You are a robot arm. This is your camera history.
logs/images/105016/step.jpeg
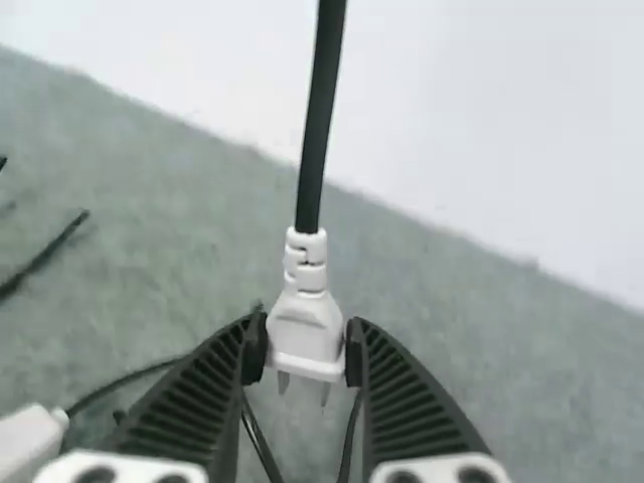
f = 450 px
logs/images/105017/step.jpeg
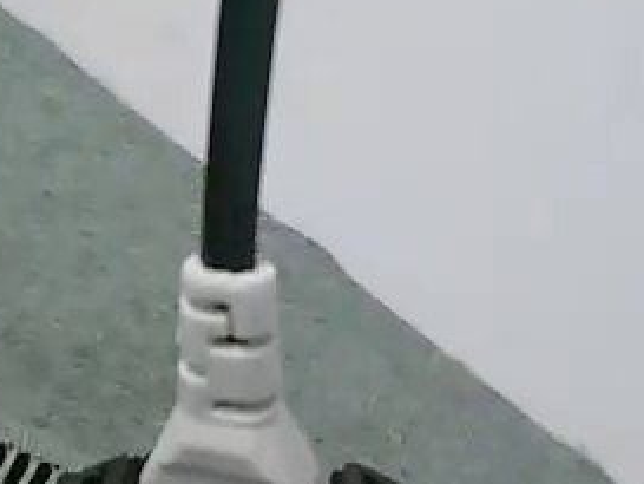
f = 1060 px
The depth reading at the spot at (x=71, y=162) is 59.8 centimeters.
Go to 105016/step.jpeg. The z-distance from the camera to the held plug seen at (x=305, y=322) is 10.8 centimeters.
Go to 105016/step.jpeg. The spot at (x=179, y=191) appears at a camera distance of 37.7 centimeters.
